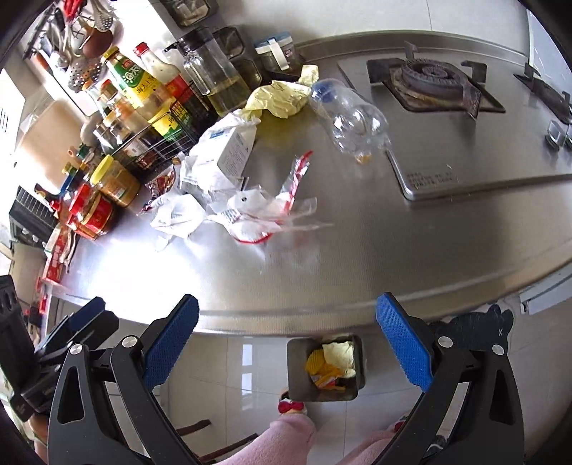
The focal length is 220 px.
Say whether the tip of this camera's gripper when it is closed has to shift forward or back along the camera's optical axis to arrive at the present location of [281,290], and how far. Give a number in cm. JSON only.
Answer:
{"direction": "forward", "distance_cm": 4.9}

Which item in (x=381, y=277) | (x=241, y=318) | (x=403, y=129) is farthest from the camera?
(x=403, y=129)

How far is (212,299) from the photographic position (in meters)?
0.198

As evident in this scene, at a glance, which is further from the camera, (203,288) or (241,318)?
(203,288)

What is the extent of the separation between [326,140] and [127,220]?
38.1 centimetres

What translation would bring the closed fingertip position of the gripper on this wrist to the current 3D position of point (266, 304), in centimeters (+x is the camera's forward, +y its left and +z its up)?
(4.8, 1.7, -2.1)

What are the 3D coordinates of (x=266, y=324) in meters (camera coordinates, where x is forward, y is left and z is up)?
(0.168, 0.015, -0.072)

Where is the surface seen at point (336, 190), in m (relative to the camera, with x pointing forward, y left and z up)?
(0.206, -0.049, 0.043)

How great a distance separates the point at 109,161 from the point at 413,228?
0.501 m

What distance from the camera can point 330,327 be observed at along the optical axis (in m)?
0.151

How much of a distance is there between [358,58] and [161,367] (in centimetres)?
54.7

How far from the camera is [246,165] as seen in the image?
27.6 cm

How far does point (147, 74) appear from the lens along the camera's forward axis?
238mm

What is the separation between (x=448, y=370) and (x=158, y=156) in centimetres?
49.6

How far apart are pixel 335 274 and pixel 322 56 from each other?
52.7cm

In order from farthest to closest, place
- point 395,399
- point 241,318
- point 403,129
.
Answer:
point 395,399
point 403,129
point 241,318

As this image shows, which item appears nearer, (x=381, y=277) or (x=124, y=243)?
(x=381, y=277)

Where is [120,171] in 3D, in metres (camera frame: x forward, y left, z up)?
(0.341, 0.335, 0.129)

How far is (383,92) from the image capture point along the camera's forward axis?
24.7 centimetres

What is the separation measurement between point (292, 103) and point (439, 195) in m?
0.234

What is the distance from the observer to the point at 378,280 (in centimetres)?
15.4

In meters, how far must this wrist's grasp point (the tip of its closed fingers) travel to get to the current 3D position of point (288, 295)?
0.047

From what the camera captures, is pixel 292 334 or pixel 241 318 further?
pixel 241 318

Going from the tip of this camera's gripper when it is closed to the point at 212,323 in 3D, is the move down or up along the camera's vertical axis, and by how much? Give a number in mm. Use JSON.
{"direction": "down", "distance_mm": 45}

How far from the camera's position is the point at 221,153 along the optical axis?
0.232 metres

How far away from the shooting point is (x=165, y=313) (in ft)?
0.691

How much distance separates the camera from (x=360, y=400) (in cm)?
67.0
